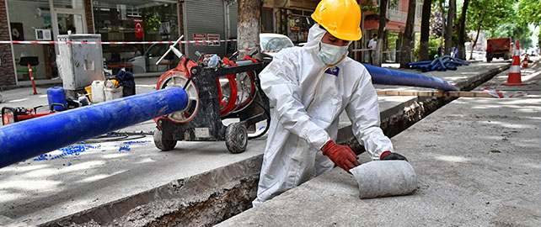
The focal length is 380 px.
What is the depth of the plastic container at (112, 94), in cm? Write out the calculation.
Edge pixels: (104, 94), (122, 94)
Actual span ≈ 31.9 cm
Span in the image = 122 - 104 = 18 px
Depth = focal length × actual span / span in the image = 380 × 31.9 / 18 = 673.4 cm
